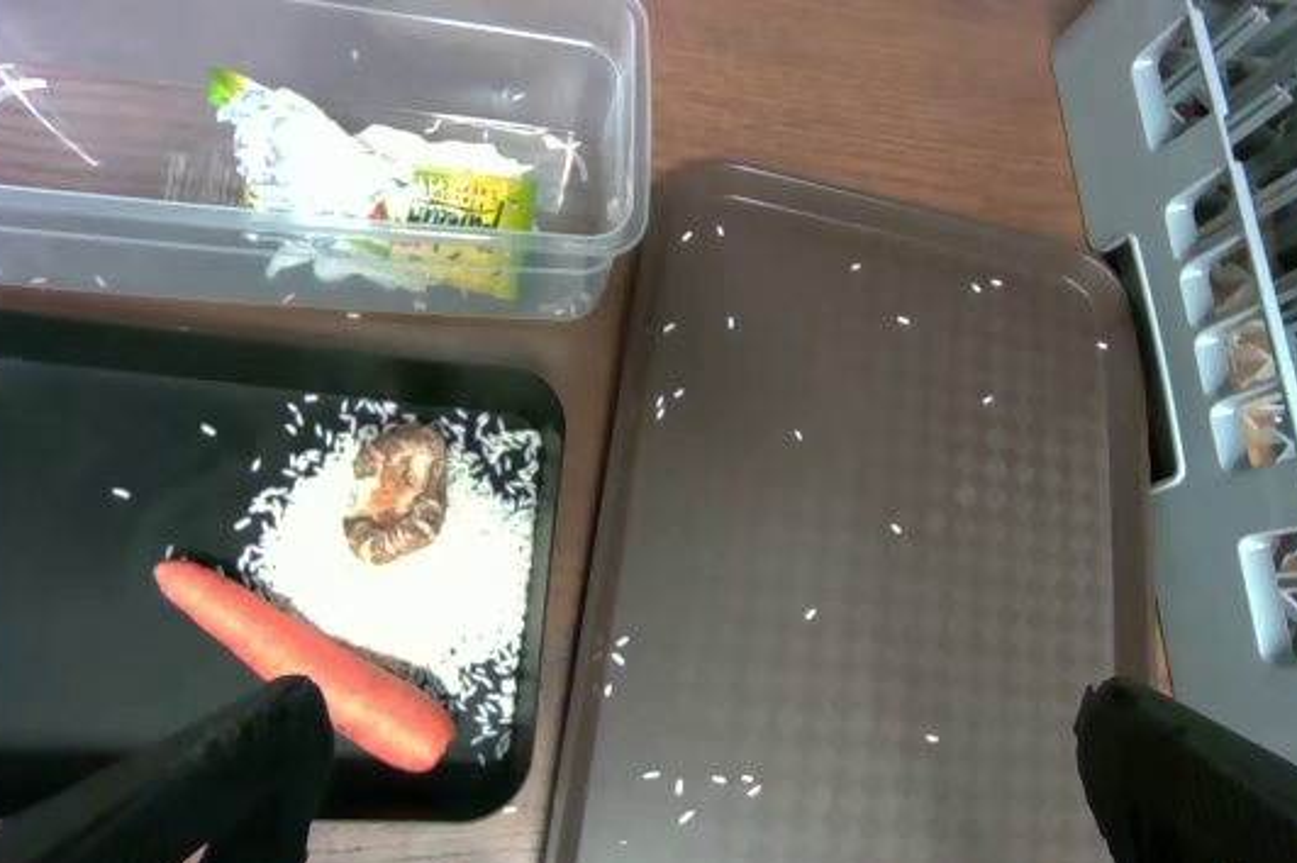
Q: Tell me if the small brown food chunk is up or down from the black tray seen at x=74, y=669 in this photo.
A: up
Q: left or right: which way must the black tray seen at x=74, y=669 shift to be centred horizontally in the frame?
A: right
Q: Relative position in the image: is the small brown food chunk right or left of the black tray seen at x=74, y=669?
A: right
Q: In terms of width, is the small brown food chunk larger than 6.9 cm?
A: no
